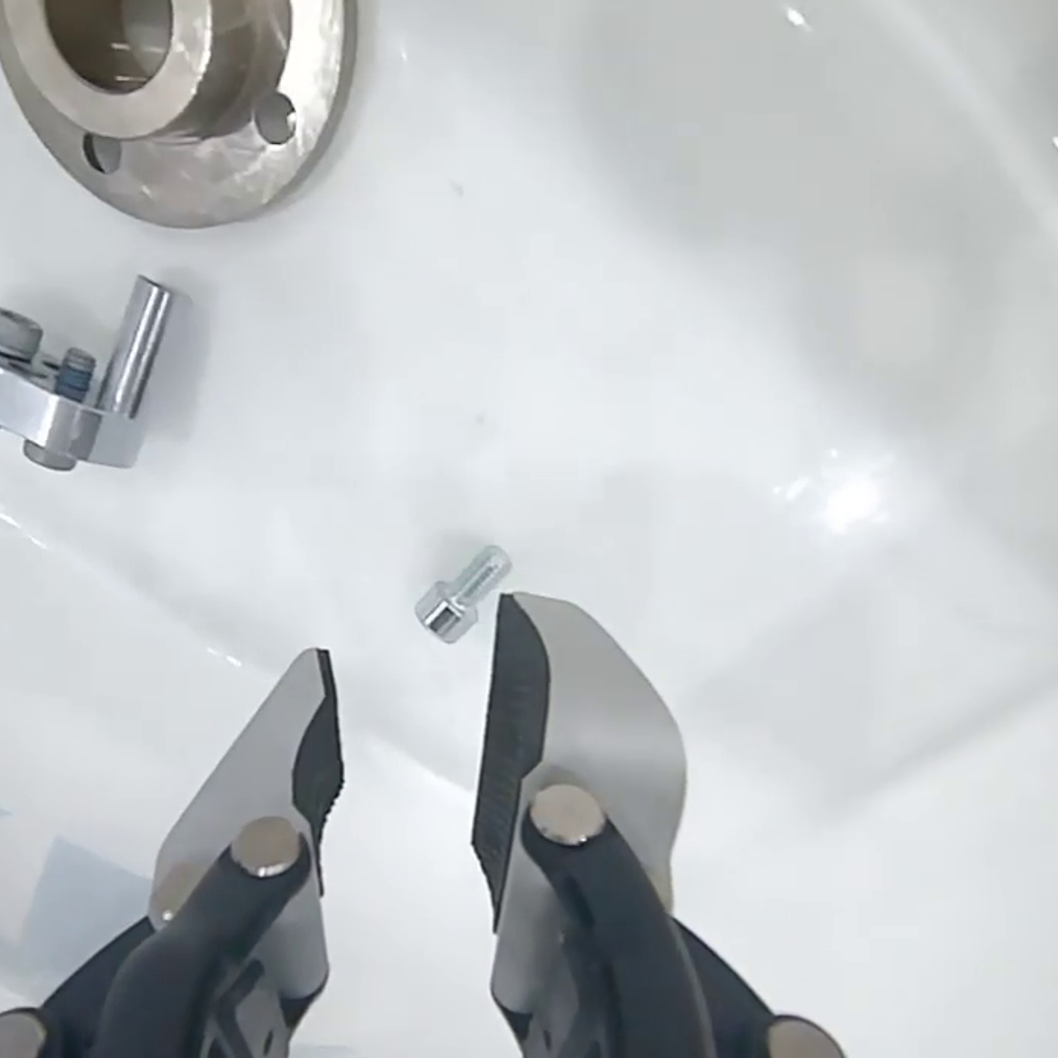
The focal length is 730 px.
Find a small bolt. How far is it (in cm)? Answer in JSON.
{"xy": [462, 589], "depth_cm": 16.3}
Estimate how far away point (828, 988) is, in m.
0.240
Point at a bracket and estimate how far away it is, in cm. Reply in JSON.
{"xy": [40, 383], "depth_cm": 13.3}
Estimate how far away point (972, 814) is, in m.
0.187
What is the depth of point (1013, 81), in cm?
9.8
